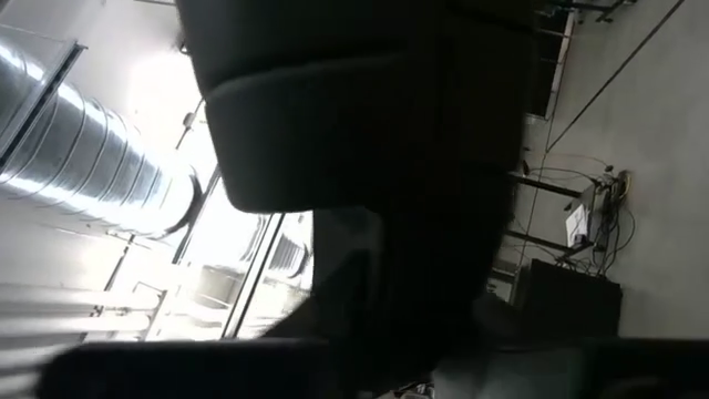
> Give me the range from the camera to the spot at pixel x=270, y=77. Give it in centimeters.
7.3 centimeters.
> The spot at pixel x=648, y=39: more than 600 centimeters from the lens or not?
No.
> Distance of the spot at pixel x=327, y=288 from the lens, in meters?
0.078 meters.
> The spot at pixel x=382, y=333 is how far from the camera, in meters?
0.074 meters.
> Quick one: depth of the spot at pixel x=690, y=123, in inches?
81.1 inches.
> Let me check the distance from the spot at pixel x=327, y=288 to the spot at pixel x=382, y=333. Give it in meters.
0.015 meters.
